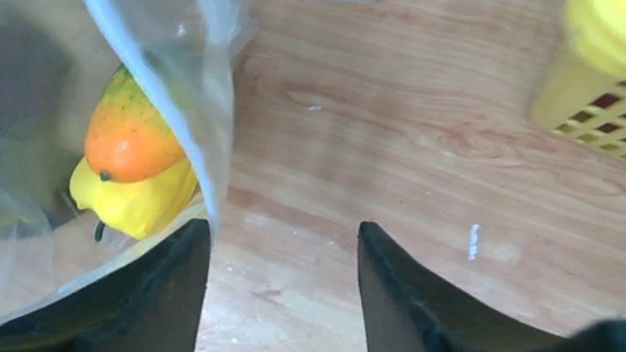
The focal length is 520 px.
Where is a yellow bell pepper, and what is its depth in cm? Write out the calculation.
Location: (136, 209)
Edges: (73, 199), (189, 199)
Size in the image = 189 - 73 = 116 px
True size ≈ 7.9 cm
Depth = focal length × true size / size in the image = 520 × 7.9 / 116 = 35.4 cm
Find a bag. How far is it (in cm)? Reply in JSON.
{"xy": [4, 107], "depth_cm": 42.5}
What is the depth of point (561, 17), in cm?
38.7
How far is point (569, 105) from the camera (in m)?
0.282
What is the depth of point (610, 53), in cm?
15.5
